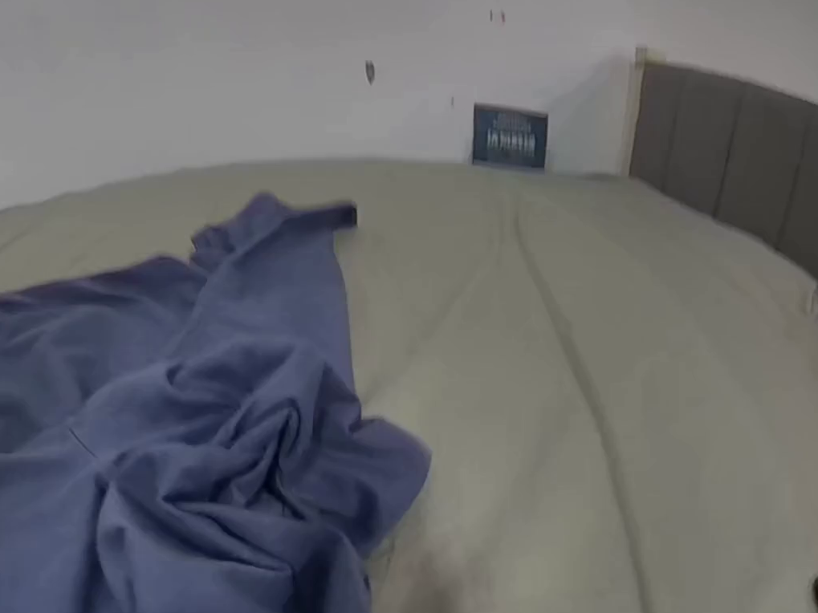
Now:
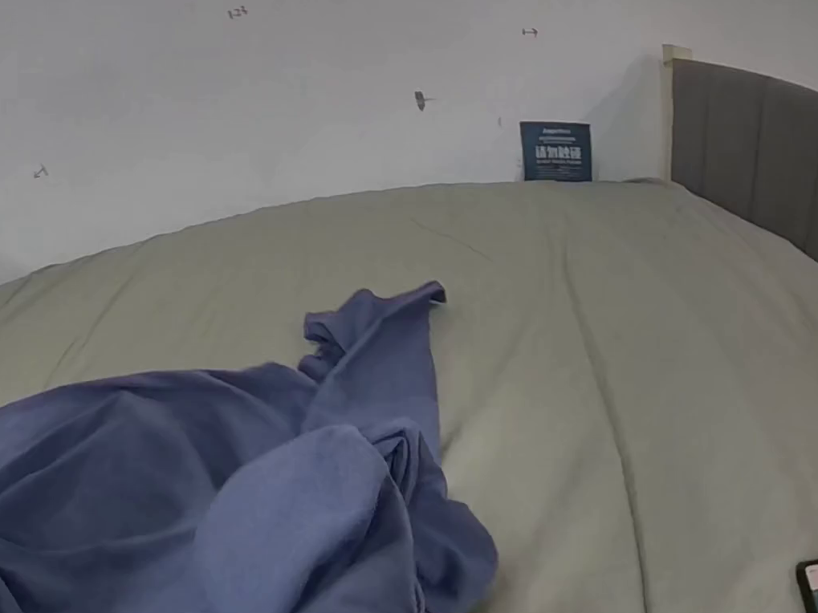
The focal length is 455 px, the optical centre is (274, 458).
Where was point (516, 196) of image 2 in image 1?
[461, 172]
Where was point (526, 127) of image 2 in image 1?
[479, 111]
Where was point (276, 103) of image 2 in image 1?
[215, 60]
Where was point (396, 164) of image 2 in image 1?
[336, 135]
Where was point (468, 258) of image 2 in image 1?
[403, 212]
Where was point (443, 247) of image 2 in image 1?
[375, 202]
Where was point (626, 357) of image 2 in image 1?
[593, 318]
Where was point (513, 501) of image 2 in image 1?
[456, 477]
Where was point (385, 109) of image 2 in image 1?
[331, 76]
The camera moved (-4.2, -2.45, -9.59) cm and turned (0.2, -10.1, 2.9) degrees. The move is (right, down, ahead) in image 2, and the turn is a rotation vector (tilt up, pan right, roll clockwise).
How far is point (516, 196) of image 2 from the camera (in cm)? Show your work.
Same point in image 1: (461, 172)
Lens distortion: too large to triangulate
Depth by eye ≈ 65.4 cm
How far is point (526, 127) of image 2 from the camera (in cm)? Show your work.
Same point in image 1: (479, 111)
Lens distortion: too large to triangulate
Depth by eye ≈ 73.2 cm
